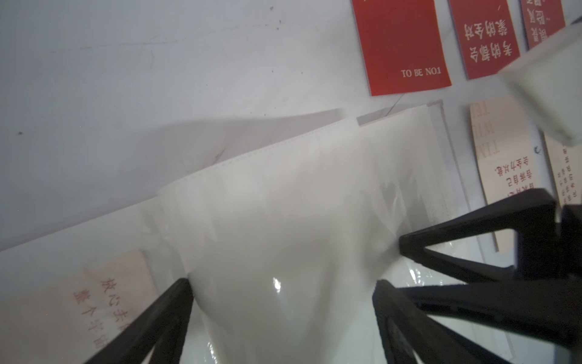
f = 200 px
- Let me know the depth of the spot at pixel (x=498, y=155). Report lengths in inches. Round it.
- Roughly 8 in.
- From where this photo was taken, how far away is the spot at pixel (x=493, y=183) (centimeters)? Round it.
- The depth is 20 cm.
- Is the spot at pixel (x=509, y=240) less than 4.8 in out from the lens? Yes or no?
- No
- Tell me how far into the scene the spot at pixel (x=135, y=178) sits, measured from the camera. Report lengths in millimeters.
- 115 mm from the camera.
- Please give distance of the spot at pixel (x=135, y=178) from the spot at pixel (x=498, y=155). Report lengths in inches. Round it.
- About 12 in.
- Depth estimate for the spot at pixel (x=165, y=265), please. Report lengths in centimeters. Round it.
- That's 11 cm.
